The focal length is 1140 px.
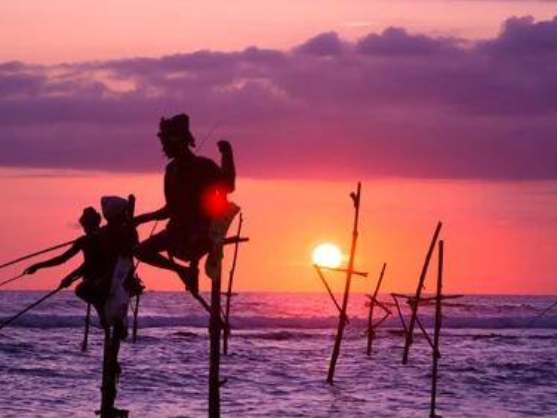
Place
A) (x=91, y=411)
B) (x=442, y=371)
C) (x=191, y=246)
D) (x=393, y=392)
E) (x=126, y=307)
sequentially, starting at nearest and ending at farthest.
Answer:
(x=191, y=246), (x=126, y=307), (x=91, y=411), (x=393, y=392), (x=442, y=371)

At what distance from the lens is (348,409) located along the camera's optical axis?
76.8ft

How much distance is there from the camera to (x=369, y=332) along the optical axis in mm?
40077

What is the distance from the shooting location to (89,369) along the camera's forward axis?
32434mm

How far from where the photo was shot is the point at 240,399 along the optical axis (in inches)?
961

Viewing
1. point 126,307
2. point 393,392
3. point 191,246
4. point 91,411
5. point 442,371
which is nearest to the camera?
point 191,246

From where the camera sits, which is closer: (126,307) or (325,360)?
(126,307)

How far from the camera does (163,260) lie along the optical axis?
14.1 meters

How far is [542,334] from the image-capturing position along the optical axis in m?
69.2

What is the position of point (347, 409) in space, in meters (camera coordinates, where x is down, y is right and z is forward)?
(4.13, 1.42, 23.40)

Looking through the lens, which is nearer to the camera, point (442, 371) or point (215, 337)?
point (215, 337)

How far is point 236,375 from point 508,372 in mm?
8640

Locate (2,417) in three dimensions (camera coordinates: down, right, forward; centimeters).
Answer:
(389, -516, 2116)

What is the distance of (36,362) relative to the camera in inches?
1350

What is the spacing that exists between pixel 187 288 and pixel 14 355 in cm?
2459

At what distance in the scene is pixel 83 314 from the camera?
76.0 m

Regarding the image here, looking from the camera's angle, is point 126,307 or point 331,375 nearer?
point 126,307

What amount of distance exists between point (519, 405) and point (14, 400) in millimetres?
10876

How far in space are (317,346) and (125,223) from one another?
34453 millimetres

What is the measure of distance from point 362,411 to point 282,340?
32125mm

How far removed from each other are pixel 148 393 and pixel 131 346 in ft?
59.1

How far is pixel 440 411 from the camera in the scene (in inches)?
918

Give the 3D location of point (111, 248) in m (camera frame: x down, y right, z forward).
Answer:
(0.57, -2.43, 16.57)
